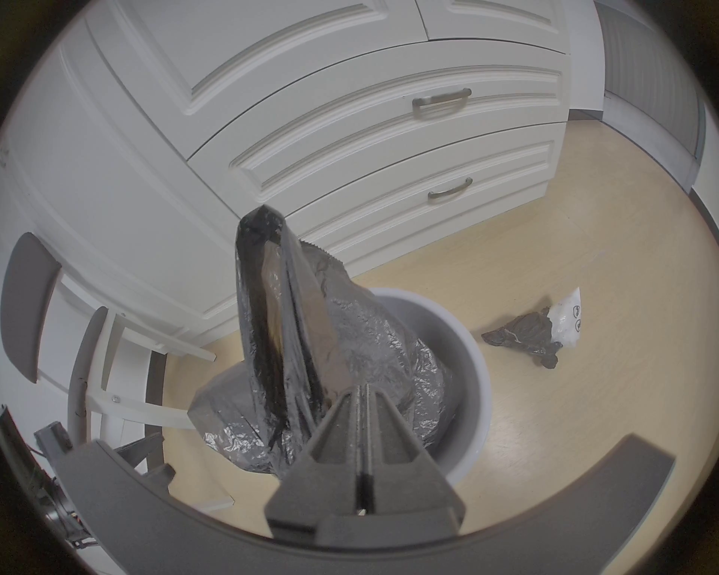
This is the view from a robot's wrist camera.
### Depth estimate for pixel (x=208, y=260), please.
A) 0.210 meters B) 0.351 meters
B

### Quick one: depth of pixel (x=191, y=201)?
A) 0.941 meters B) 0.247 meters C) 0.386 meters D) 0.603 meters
B

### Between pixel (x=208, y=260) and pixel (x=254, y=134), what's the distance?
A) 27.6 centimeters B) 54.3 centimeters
A

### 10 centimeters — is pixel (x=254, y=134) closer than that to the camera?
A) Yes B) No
B

